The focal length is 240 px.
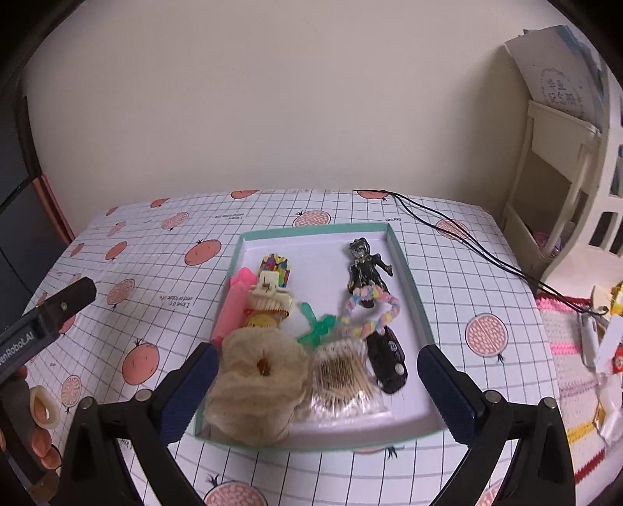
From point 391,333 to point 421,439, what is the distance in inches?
4.50

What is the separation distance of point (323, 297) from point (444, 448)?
0.23 meters

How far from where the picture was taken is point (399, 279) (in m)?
0.31

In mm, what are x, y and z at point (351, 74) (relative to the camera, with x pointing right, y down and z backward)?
(72, -399, -349)

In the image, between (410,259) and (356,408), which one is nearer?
(356,408)

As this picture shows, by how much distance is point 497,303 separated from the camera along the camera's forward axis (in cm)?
26.6

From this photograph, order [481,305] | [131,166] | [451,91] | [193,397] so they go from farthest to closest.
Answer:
1. [131,166]
2. [451,91]
3. [481,305]
4. [193,397]

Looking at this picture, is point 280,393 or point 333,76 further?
point 333,76

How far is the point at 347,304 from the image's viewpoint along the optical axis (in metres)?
0.26

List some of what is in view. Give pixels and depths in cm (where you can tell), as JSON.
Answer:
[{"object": "striped crocheted mat", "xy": [572, 373]}, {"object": "thin black cord", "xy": [459, 237]}, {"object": "grid-patterned tablecloth", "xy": [447, 272], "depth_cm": 31.3}, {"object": "plain beige wall", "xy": [272, 97], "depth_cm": 40.8}]

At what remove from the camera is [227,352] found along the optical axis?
0.20 meters

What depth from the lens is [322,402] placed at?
0.18m

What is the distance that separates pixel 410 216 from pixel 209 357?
41.6 centimetres

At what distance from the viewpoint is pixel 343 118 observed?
0.42 metres

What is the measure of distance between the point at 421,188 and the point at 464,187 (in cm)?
11.1

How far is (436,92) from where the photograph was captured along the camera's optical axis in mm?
334

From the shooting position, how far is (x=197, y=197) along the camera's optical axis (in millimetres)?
543

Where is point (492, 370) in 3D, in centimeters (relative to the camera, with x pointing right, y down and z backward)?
(20.4, 11.1, -20.5)
